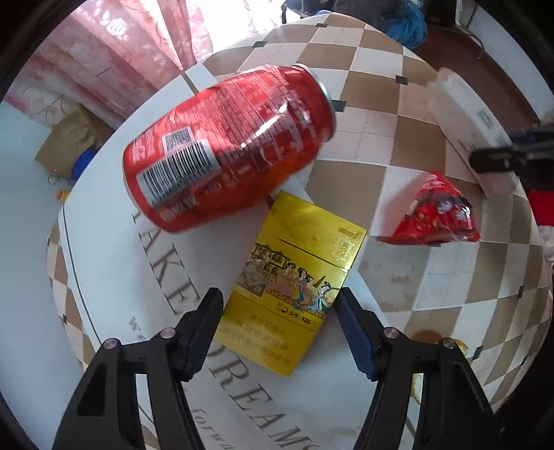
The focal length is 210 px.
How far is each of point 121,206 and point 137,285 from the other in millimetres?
67

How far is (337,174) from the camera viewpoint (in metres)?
0.119

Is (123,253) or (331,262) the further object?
(123,253)

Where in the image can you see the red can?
(225, 145)

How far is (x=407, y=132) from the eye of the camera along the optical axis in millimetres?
116

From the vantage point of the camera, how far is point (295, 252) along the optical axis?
0.356ft

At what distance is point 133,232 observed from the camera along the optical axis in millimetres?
135

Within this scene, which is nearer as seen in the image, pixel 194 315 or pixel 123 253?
pixel 194 315

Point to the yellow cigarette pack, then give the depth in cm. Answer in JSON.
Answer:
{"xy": [294, 277], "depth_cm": 10.8}

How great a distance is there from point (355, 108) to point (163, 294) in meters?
0.184

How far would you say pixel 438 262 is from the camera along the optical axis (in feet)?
0.343

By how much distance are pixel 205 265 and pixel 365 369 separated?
10.3cm

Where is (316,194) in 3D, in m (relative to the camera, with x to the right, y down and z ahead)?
(0.022, -0.023, 0.119)

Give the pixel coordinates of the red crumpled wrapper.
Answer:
(435, 216)

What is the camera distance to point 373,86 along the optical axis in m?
0.123

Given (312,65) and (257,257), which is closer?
(257,257)

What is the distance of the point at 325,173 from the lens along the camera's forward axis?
0.120 m

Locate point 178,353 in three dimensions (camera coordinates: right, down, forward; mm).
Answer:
(-37, 44, 64)

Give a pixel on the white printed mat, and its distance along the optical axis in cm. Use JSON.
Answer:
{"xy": [114, 263], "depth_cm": 13.5}

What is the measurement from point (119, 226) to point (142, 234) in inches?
1.18

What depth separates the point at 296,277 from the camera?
10.8 centimetres
